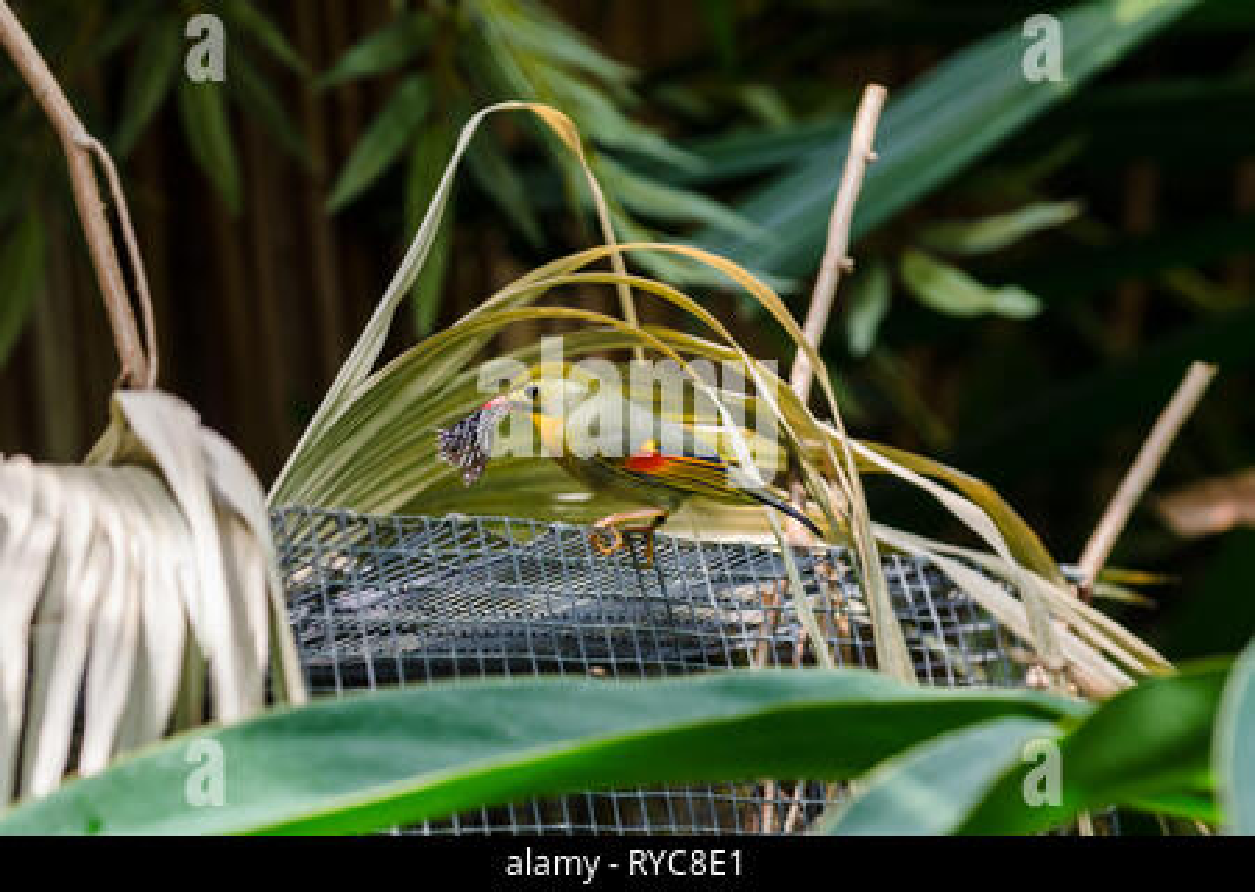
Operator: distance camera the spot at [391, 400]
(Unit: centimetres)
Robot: 89
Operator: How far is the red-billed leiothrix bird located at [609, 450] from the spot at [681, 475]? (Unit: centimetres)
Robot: 3
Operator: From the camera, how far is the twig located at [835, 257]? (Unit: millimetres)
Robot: 1057
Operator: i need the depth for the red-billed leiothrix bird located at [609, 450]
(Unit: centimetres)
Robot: 95
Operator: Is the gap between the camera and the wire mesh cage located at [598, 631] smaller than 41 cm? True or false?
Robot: False
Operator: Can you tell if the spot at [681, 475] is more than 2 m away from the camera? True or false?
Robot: False
